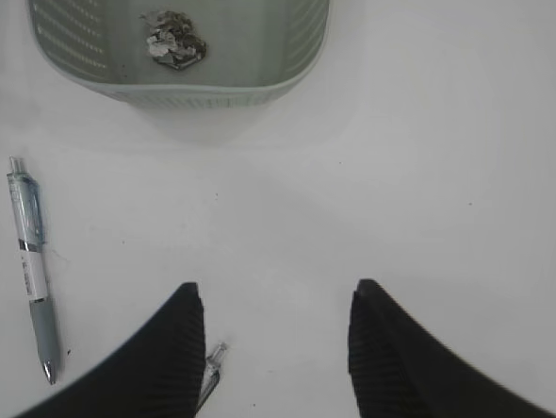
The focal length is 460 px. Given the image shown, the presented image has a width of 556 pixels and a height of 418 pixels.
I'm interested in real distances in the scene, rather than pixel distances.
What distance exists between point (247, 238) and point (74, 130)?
0.138 meters

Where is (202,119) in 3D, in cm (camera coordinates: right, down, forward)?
(-5.3, -6.3, 32.2)

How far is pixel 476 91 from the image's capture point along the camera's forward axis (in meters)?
0.340

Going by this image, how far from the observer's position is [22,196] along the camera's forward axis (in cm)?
30.4

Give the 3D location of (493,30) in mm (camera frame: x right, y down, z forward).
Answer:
(159, -132, 341)

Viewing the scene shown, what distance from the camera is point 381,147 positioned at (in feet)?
1.093

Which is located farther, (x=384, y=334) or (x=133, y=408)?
(x=384, y=334)

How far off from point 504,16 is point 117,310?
0.349 m

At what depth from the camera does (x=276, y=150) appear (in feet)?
1.072

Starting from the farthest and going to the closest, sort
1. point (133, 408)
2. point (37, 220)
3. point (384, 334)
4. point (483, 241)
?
point (483, 241) → point (37, 220) → point (384, 334) → point (133, 408)

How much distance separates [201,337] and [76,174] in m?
0.244

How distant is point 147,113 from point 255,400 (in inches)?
8.31

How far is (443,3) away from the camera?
33.8 centimetres

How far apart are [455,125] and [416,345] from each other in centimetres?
28.7

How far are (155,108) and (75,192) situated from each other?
78mm

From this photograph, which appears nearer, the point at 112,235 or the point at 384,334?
the point at 384,334

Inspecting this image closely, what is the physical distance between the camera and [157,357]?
8.2 cm

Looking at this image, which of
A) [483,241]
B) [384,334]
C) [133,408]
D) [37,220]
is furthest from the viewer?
[483,241]

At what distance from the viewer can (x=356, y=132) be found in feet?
1.089

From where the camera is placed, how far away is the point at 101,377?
2.98 inches

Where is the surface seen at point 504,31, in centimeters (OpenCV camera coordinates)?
(16.8, -13.1, 34.1)

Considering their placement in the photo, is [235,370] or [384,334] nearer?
[384,334]

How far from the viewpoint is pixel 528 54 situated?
13.47 inches
